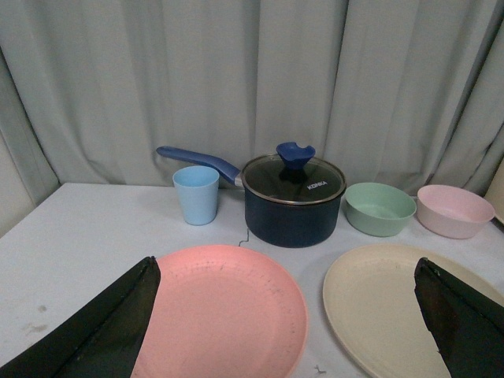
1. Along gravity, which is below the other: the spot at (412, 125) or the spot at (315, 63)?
spot at (412, 125)
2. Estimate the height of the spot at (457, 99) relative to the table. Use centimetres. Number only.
20.9
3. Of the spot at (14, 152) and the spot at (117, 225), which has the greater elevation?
spot at (14, 152)
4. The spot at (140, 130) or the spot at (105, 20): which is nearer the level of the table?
spot at (140, 130)
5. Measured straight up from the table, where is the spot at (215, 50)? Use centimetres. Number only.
27.6
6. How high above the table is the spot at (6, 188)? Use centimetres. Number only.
6.3
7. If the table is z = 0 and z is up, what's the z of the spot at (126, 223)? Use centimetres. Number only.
0.0
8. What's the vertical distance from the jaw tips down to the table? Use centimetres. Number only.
26.4
